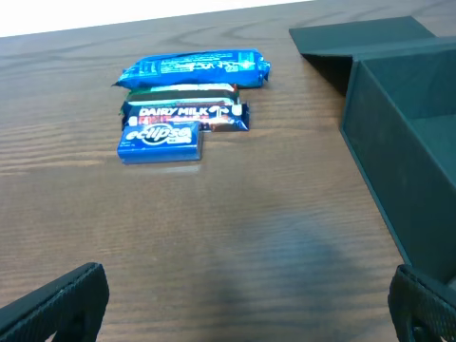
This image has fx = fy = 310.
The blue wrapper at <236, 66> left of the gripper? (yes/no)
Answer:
Yes
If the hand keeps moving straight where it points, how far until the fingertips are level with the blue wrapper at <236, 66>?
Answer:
The forward offset of the blue wrapper at <236, 66> from the gripper's fingertips along the approach axis is 29.9 centimeters.
